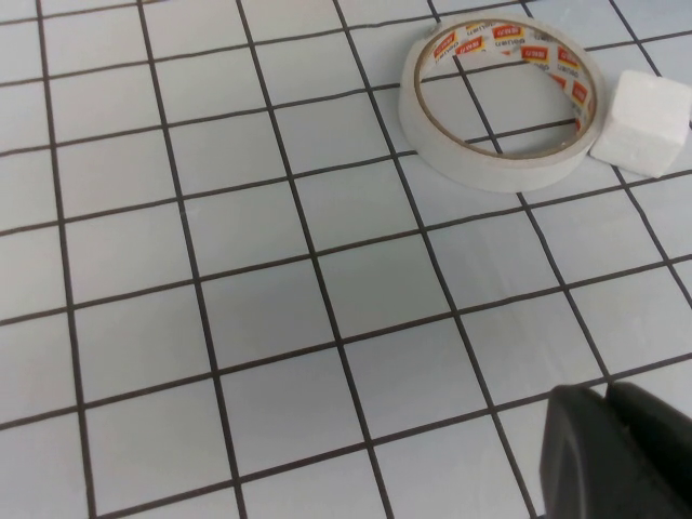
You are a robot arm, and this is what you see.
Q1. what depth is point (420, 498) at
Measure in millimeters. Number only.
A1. 251

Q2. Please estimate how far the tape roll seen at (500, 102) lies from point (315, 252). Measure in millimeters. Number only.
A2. 139

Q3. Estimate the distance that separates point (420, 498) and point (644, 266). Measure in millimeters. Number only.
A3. 155

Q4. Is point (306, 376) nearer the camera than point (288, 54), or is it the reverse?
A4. point (306, 376)

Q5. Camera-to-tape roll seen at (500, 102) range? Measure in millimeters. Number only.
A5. 358

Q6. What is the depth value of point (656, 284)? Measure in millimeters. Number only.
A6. 307

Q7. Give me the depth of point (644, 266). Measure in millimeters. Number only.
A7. 312

